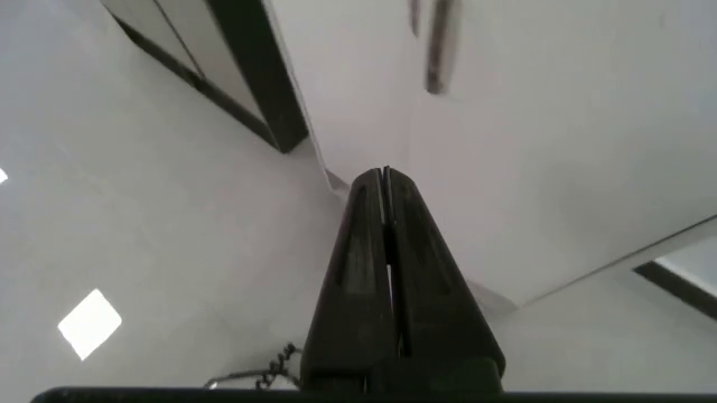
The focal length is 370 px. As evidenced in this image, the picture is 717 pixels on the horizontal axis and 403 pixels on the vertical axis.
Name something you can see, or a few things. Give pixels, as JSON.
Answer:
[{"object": "handle", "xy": [440, 50]}]

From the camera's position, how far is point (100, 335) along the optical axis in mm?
894

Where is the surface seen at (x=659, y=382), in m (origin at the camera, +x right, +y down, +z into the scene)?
(0.578, 0.349, 0.694)

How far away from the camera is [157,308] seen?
2.948ft

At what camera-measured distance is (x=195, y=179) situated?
1.023m

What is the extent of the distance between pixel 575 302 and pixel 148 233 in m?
1.055

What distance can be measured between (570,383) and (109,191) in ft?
4.109

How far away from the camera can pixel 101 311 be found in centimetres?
91.8

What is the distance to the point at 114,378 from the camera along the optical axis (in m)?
0.847

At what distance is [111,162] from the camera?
1.094m

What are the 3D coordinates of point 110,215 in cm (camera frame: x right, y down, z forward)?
(-69.7, 4.3, 102.5)

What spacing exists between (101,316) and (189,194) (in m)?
0.372

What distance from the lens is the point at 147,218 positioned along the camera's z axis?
1.000m

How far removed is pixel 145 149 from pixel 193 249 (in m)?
0.382

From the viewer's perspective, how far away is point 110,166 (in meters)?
1.089
